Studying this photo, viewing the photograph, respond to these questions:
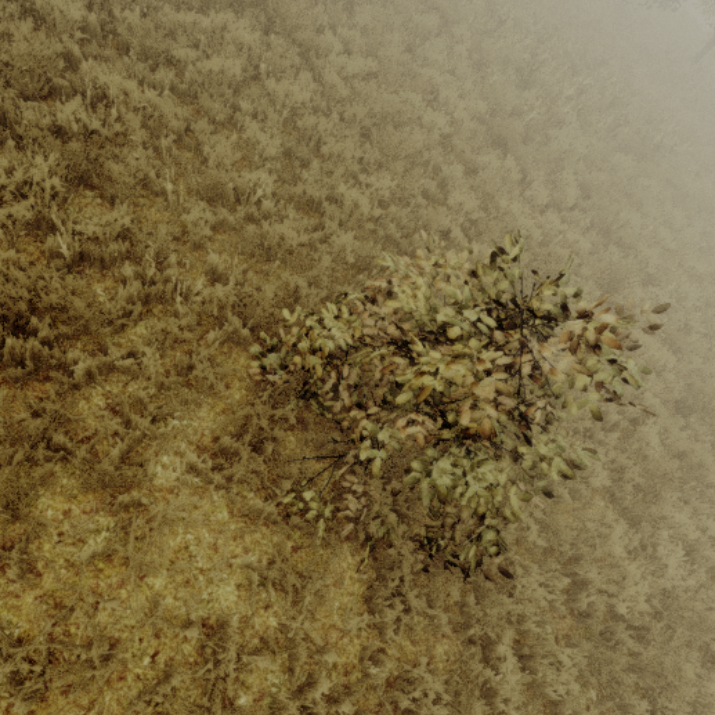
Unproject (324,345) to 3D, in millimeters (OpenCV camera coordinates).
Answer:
(-270, -95, 3427)

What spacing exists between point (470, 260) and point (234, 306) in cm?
345

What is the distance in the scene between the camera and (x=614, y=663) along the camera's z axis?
4448 mm

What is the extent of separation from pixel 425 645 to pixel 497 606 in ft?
2.50

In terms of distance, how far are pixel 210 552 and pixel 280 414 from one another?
1.30 meters

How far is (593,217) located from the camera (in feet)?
30.8

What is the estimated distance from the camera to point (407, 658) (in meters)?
4.01

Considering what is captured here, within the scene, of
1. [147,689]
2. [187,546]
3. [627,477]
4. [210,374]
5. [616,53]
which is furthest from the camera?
[616,53]

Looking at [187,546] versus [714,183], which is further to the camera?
[714,183]

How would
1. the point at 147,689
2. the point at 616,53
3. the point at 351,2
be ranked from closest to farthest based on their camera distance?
1. the point at 147,689
2. the point at 351,2
3. the point at 616,53

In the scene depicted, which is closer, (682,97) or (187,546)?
(187,546)

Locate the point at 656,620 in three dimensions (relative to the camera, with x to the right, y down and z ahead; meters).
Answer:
(3.35, 2.97, 5.22)

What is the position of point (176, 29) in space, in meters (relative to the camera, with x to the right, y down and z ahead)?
(-2.75, -4.93, 6.51)

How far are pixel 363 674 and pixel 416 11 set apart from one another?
41.8 feet

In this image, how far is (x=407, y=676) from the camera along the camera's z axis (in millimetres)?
3820

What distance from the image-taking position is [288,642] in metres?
3.60

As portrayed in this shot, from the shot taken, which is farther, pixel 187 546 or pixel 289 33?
pixel 289 33

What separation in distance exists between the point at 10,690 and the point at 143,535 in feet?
3.82

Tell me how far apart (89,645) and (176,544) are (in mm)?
855

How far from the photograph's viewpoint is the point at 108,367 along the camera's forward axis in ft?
12.8

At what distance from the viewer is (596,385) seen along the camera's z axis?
3.31 meters

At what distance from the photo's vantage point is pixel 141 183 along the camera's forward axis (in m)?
4.95

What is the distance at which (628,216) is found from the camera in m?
9.48
